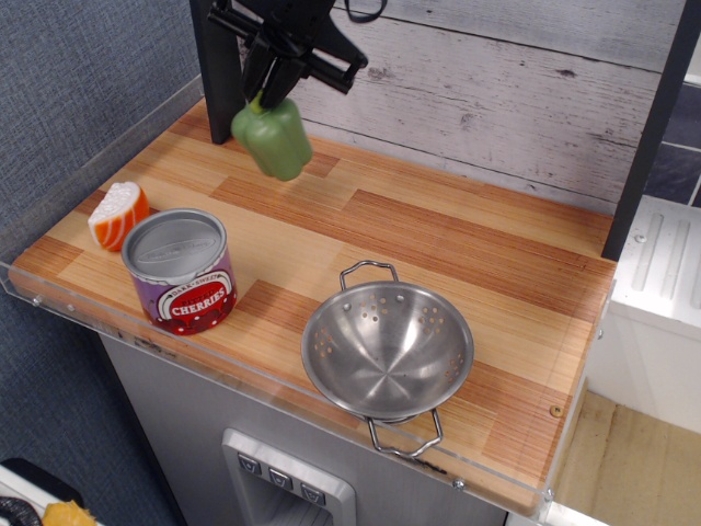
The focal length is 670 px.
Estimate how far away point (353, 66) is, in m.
0.426
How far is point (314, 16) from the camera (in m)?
0.397
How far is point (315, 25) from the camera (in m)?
0.402
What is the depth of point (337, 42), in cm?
42.5
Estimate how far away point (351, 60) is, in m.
0.423
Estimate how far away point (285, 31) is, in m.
0.407
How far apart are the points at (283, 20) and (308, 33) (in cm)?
1.7
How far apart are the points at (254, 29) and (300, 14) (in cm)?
4.0
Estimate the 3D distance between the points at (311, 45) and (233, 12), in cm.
5.5
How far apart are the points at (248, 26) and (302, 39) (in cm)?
3.8
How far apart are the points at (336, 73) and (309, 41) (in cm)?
3.4
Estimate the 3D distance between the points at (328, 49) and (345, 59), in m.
0.013
